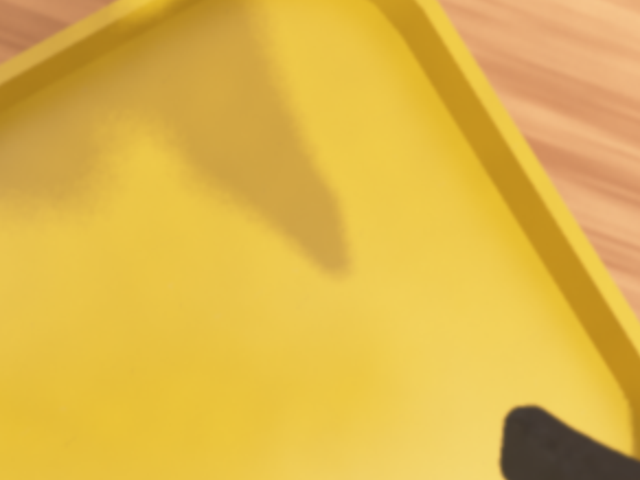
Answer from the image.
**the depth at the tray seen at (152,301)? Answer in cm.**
roughly 15.2 centimeters

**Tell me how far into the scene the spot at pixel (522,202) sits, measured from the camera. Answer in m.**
roughly 0.164 meters

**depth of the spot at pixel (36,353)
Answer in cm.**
roughly 14.6 centimeters

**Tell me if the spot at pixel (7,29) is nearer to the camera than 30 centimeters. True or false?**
true

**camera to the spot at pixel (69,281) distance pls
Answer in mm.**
roughly 149 millimeters

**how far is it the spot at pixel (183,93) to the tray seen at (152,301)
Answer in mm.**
roughly 48 millimeters

